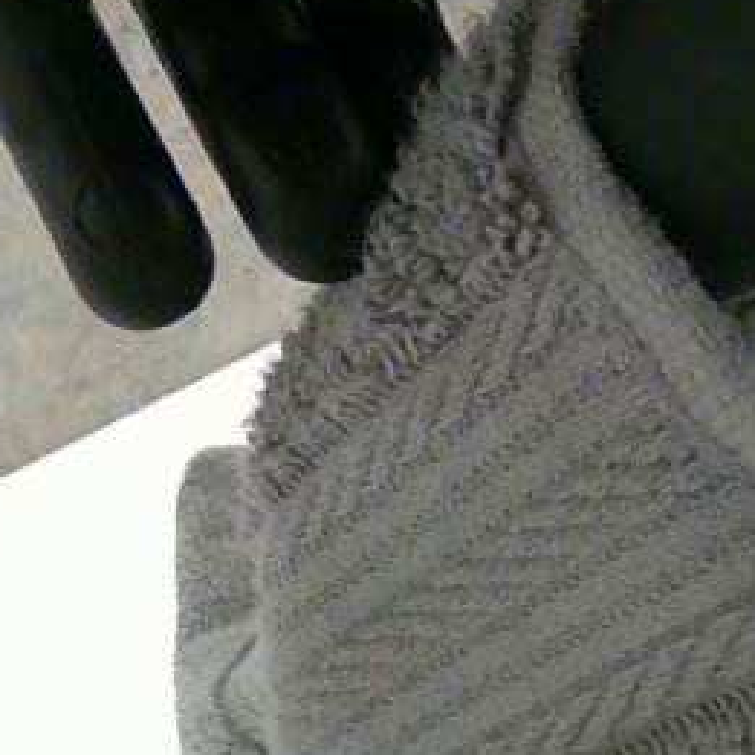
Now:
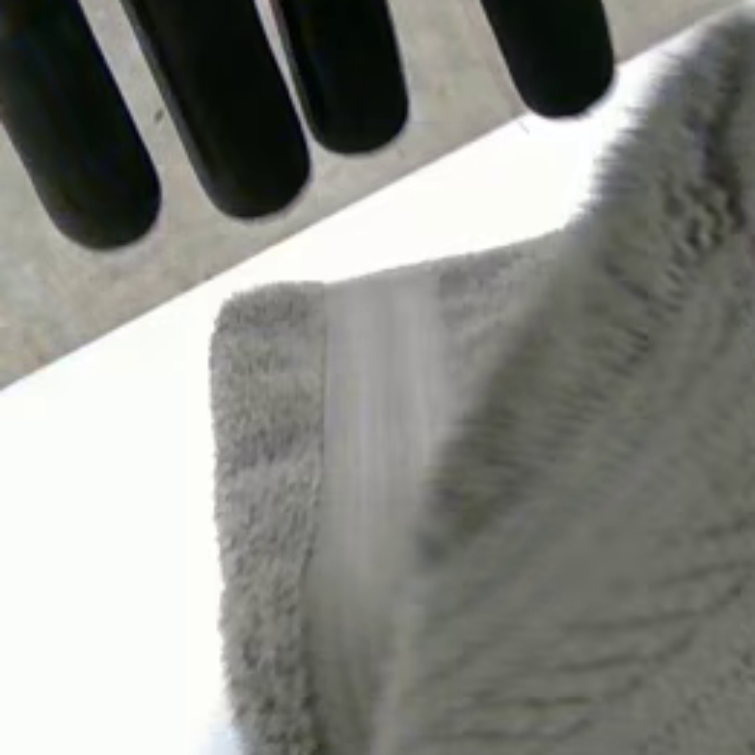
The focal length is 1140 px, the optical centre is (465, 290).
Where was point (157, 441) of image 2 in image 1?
[117, 569]
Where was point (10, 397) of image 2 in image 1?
out of view
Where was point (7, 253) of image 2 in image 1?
out of view
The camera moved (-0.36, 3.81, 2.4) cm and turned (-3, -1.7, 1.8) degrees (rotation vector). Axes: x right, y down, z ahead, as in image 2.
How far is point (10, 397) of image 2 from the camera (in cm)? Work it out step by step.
In image 1: out of view, so can't triangulate
Depth by eye ≈ 64.2 cm
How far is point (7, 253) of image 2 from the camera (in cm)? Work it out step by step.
In image 1: out of view, so can't triangulate
Depth by eye ≈ 65.5 cm
